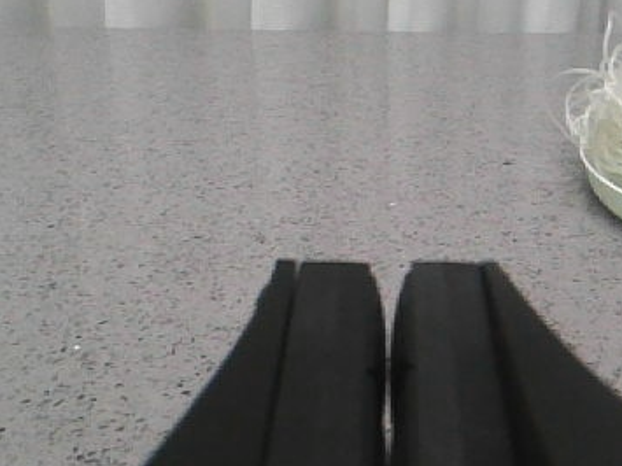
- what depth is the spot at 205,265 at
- 36.9 cm, roughly.
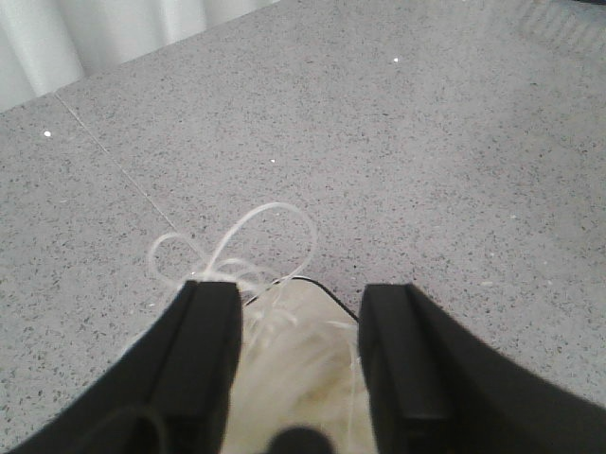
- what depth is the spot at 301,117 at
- 39.2 cm, roughly.
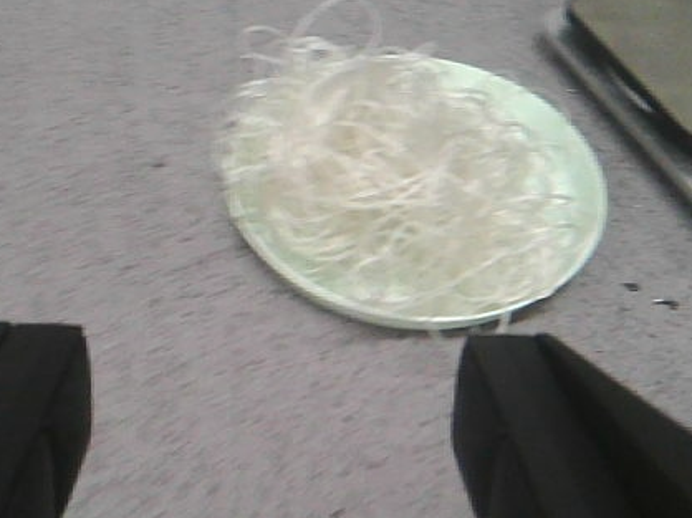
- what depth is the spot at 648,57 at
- 44.6 cm, roughly.
